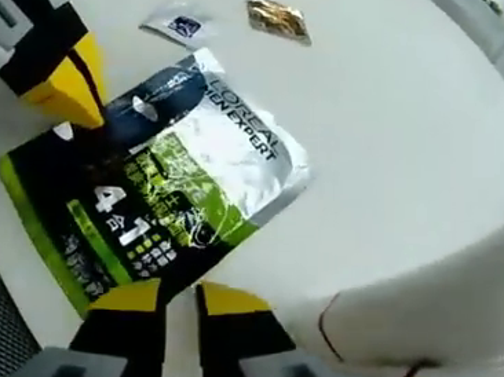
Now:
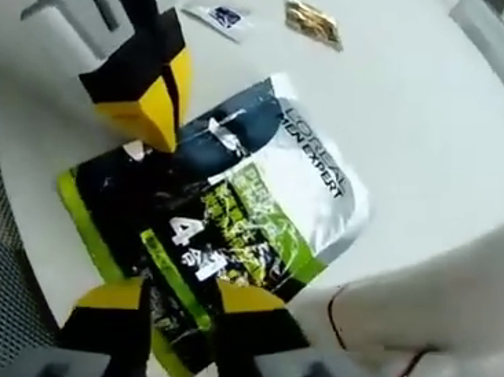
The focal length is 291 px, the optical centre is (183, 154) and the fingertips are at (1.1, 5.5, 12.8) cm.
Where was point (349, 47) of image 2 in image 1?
[316, 40]
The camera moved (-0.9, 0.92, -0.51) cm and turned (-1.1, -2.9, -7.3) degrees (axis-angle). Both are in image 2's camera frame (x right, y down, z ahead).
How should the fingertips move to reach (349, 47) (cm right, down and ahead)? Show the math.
In image 1: (316, 40)
Lens distortion: too large to triangulate
Estimated depth ≈ 24.7 cm
Right of the camera ≈ 17.0 cm
Down from the camera ≈ -10.9 cm
From the fingertips = (right, down, depth) − fingertips = (17.0, -10.9, 24.7) − (1.1, 5.5, 12.8) = (15.9, -16.4, 11.9) cm
If I closed now, would that point be between the fingertips? no
